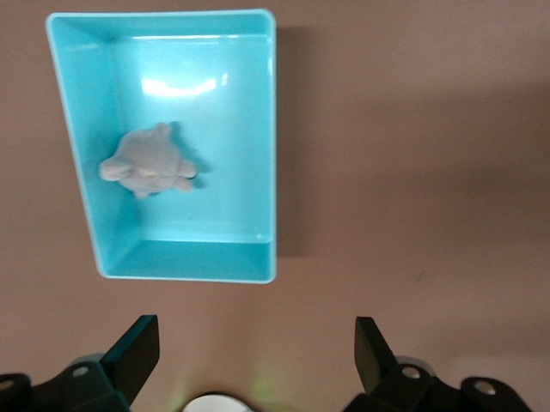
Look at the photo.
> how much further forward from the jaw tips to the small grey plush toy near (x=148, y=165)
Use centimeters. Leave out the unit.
27.5
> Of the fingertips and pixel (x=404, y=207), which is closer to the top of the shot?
pixel (x=404, y=207)
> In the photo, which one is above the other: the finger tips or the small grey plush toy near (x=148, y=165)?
the small grey plush toy near (x=148, y=165)
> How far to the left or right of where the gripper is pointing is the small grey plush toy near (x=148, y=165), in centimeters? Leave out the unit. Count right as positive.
-15.8
